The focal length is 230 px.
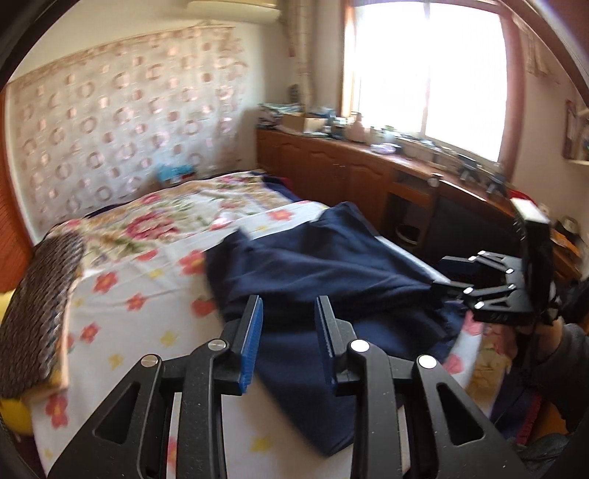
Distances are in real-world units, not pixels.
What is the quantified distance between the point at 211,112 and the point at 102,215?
1.269 meters

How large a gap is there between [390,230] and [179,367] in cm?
153.9

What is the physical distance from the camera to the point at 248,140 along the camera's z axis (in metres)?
2.036

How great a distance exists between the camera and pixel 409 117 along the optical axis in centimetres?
130.2

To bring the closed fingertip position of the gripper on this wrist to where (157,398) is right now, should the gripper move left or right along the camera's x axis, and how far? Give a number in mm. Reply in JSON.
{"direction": "left", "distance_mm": 42}

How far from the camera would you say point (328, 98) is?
167.7 centimetres

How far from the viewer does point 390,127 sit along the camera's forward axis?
1.326 meters

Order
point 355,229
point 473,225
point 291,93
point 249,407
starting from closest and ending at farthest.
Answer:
point 249,407, point 355,229, point 473,225, point 291,93

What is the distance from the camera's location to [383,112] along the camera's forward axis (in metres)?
1.437

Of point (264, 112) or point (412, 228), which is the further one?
point (264, 112)

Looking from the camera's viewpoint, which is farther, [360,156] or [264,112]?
[264,112]

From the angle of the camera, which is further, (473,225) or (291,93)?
(291,93)

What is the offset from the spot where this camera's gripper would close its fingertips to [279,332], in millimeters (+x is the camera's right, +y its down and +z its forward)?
(-10, 57, 104)

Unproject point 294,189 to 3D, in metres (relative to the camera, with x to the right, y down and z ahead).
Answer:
(0.046, -0.493, 1.904)

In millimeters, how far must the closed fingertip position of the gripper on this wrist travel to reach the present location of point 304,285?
136

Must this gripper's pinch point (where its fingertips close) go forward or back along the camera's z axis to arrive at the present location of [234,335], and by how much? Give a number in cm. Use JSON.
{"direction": "back", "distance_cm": 4.4}

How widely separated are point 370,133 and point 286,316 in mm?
1599

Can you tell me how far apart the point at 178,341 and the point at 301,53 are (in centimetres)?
223.7

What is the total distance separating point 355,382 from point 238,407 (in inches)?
6.69

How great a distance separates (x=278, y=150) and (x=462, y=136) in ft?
4.937

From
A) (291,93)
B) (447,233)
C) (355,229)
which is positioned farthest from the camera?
(291,93)

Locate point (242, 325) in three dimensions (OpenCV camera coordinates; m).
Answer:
(-0.020, 0.033, 0.091)

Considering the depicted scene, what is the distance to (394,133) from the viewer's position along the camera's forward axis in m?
1.345

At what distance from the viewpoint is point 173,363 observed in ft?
0.229

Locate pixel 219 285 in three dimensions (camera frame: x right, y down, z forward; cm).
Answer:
(-9.7, 5.2, 30.3)

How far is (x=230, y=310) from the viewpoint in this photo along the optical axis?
0.254 meters

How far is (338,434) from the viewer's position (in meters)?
0.145
